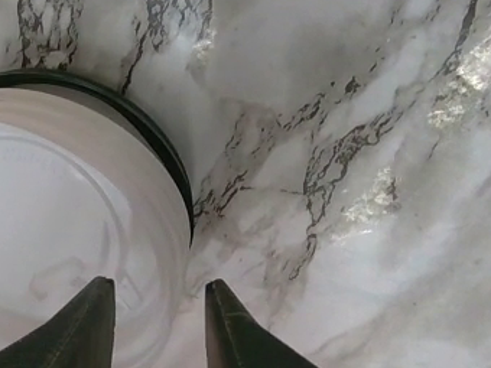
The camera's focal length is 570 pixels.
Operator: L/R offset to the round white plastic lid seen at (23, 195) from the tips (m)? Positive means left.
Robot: +0.04
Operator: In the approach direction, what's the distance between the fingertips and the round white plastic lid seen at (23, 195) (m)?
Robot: 0.03
